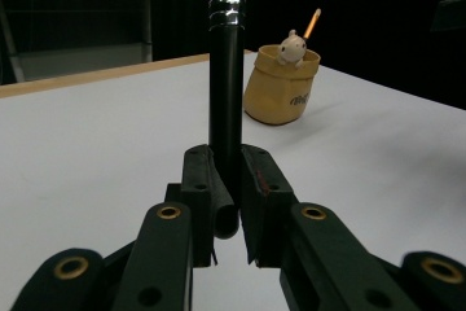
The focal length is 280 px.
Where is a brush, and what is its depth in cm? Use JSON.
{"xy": [224, 97], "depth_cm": 8.7}
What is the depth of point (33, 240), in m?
0.187
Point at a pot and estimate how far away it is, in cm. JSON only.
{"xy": [280, 88], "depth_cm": 31.8}
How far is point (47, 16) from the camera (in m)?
1.446
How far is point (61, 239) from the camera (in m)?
0.190
